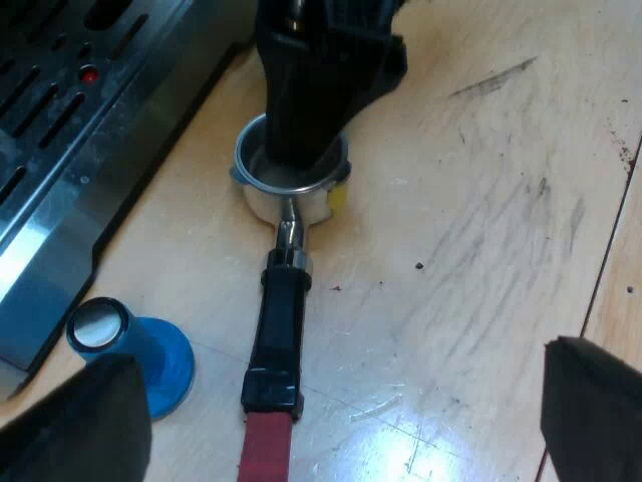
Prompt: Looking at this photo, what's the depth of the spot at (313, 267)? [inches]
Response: 12.9 in

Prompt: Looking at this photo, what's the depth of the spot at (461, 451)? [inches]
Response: 11.4 in

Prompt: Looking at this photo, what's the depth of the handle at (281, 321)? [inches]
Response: 11.3 in

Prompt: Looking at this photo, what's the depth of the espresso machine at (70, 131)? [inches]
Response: 11.7 in

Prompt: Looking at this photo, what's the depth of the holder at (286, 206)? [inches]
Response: 12.0 in

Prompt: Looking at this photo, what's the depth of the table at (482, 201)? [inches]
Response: 13.7 in

